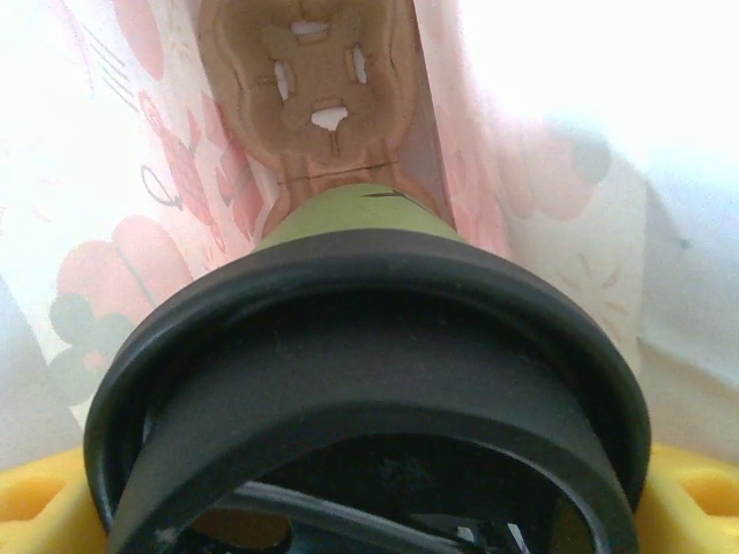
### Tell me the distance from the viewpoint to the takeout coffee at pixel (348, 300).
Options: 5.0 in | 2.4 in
2.4 in

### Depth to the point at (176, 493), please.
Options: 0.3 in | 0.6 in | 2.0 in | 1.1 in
2.0 in

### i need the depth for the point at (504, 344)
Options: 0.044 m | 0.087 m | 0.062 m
0.062 m

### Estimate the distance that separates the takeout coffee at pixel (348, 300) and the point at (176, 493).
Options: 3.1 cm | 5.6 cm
3.1 cm

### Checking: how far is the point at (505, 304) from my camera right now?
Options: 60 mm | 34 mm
60 mm

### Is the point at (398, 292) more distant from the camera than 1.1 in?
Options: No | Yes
Yes

